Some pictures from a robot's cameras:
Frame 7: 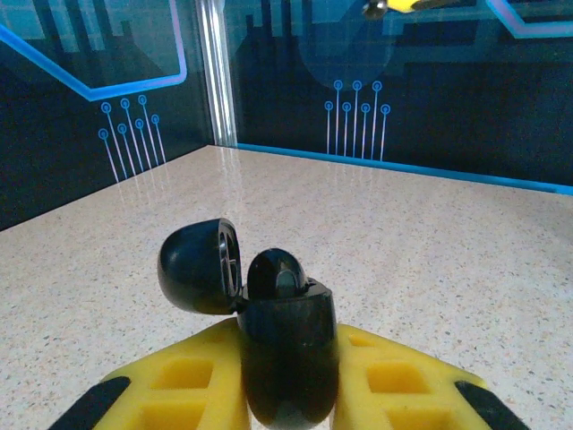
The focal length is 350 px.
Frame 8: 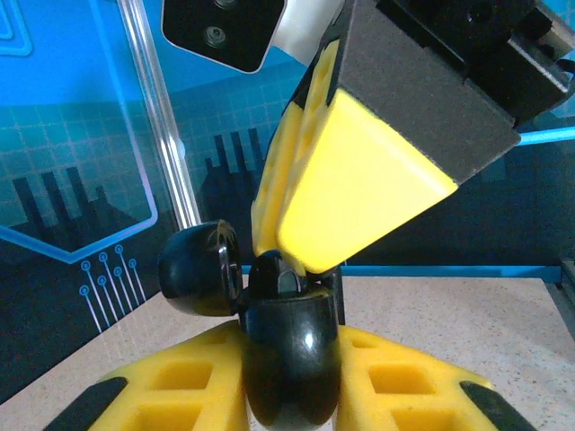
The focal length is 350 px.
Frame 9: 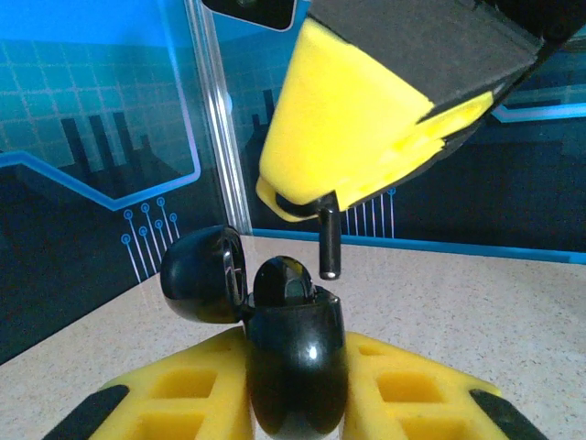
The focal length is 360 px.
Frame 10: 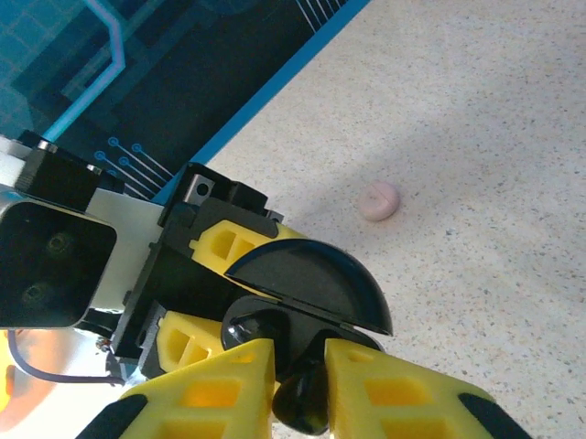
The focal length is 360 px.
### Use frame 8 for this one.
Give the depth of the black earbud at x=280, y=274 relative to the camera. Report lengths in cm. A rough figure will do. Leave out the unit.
7

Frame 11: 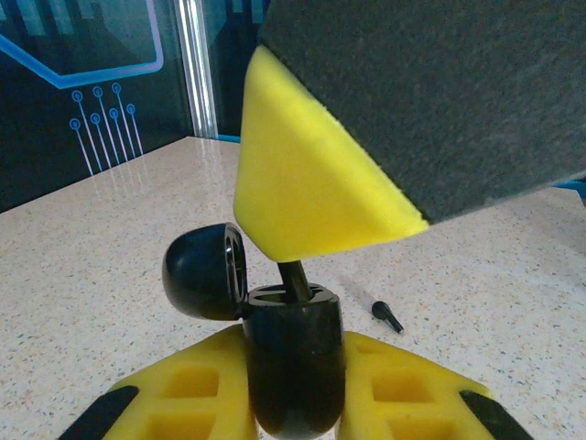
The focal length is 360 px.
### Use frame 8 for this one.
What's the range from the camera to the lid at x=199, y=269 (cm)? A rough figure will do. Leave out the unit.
7

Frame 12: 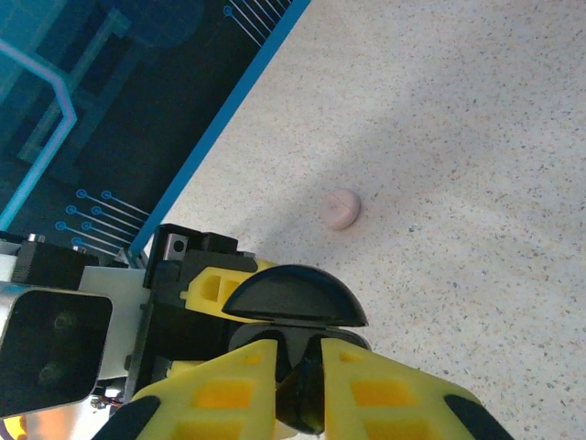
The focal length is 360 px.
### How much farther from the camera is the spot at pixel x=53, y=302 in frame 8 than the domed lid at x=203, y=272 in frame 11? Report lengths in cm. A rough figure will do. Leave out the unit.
50

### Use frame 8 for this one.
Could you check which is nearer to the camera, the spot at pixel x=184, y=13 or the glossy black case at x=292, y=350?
glossy black case at x=292, y=350

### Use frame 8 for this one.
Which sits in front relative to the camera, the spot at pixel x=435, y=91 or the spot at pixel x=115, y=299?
spot at pixel x=435, y=91

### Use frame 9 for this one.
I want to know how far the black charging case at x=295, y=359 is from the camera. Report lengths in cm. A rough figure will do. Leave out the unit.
6

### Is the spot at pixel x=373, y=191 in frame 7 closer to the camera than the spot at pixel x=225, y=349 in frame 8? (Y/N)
N

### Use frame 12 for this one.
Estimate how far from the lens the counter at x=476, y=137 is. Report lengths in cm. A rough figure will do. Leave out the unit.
36

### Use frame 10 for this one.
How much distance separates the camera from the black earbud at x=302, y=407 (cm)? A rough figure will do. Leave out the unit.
8

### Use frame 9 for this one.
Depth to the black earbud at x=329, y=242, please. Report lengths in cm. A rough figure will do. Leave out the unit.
9

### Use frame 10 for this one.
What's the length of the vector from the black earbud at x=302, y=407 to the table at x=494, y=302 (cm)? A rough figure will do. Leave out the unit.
29

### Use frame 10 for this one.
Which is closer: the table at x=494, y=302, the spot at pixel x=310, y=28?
table at x=494, y=302

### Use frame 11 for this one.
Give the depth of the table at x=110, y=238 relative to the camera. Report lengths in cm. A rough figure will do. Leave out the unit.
42

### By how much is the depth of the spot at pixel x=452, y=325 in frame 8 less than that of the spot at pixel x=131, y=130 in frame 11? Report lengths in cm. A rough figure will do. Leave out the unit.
19

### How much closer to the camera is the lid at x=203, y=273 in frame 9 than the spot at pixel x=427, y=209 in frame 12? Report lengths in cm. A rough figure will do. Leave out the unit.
30

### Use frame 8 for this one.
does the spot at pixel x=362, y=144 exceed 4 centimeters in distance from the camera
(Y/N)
Y

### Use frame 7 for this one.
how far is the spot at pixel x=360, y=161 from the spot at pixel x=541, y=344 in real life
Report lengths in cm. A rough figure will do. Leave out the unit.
46

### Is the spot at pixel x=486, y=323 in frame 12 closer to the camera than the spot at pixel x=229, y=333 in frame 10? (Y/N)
N

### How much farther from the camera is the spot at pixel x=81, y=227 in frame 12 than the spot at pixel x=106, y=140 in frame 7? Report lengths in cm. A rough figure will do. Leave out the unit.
12

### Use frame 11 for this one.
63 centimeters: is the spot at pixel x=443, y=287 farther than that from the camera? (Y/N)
N

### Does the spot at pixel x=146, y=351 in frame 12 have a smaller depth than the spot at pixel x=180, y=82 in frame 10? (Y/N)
Y

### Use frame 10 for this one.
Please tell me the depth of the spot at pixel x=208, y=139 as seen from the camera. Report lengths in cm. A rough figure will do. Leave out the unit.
77

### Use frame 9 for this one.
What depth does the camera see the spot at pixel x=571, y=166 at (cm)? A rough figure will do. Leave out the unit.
52

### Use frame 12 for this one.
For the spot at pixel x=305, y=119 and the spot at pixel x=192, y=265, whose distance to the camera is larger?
spot at pixel x=305, y=119

